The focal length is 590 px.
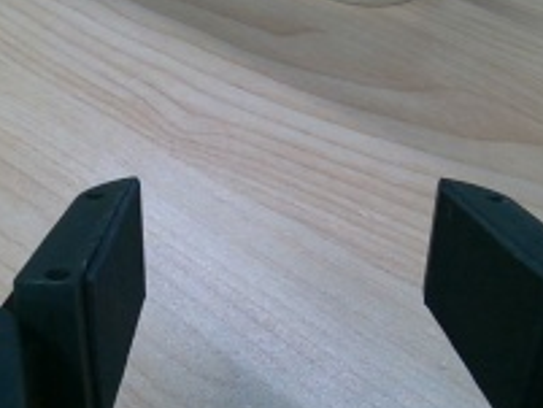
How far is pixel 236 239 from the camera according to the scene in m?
0.159

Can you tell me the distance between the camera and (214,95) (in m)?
0.193

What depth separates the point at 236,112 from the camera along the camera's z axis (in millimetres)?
189

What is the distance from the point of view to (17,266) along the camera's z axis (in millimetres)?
145

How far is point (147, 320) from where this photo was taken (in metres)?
0.141

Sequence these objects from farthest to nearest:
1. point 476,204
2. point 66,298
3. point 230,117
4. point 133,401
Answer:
point 230,117 > point 133,401 > point 476,204 > point 66,298

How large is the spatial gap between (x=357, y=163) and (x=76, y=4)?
4.81 inches

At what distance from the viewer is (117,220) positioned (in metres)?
0.086

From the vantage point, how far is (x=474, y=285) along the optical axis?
0.090 metres

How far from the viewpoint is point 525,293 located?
0.078 metres

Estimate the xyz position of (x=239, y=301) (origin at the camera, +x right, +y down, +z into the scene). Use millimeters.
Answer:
(-8, 24, 147)

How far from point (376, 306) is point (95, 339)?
0.305 ft

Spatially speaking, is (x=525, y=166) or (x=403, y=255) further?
(x=525, y=166)

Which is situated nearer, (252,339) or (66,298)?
(66,298)

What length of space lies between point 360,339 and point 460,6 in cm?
16.1

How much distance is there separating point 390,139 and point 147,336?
0.100 metres

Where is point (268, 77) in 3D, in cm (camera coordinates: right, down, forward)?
(-0.1, -4.4, 20.2)

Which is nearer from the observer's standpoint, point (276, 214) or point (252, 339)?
point (252, 339)

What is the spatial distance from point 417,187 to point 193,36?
97mm

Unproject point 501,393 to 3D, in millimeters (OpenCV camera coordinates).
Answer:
(32, 26, 83)

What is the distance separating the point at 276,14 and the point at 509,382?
0.580ft

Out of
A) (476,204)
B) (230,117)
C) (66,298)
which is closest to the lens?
(66,298)

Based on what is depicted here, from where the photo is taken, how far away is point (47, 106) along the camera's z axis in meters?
0.181
